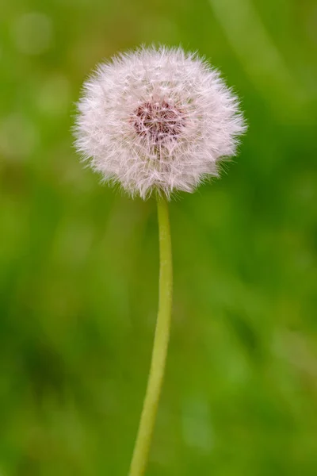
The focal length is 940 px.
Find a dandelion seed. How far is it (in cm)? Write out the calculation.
Position in the image: (158, 121)
Opposite edges: (77, 121), (243, 121)
Size in the image = 243 - 77 = 166 px
Real size ≈ 4.1 cm
Depth = focal length × real size / size in the image = 940 × 4.1 / 166 = 23.2 cm
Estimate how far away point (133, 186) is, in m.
0.228
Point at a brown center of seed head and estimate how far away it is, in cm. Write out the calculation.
Position in the image: (158, 121)
Opposite edges: (132, 119), (183, 124)
Size in the image = √((183 - 132)² + (124 - 119)²) = 51 px
Real size ≈ 1.3 cm
Depth = focal length × real size / size in the image = 940 × 1.3 / 51 = 24.0 cm
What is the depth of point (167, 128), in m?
0.233
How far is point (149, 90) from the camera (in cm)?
23.7
